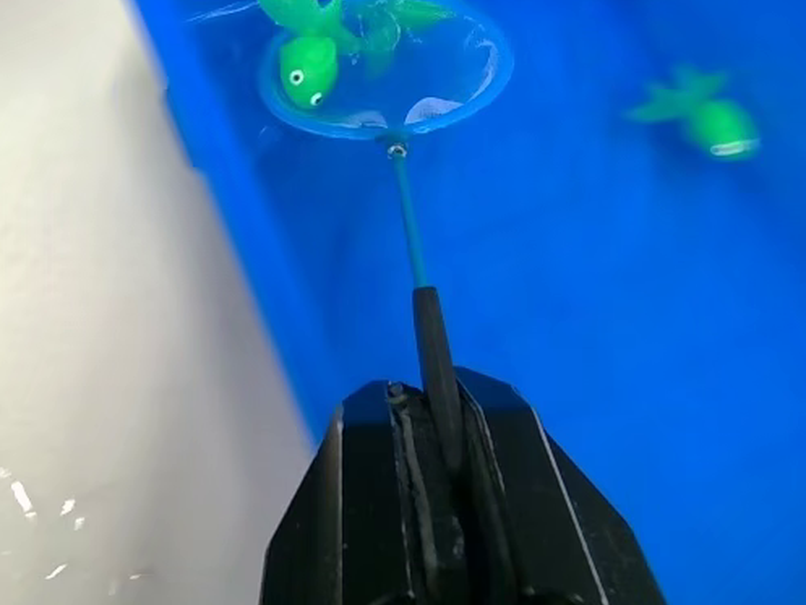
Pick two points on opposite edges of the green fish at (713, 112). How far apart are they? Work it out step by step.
Real size ~ 3.8 cm
Edges: (652, 84), (756, 132)
Size in pixels = sqrt((756 - 652)**2 + (132 - 84)**2) = 115 px
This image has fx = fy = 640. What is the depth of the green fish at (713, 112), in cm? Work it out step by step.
Distance from the camera = focal length * real size / size in pixels = 640 * 3.8 / 115 = 21.1 cm
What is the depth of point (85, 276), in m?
0.206
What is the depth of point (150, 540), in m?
0.173
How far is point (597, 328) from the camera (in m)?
0.189
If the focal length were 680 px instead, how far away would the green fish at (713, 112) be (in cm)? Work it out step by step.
Distance from the camera = focal length * real size / size in pixels = 680 * 3.8 / 115 = 22.5 cm
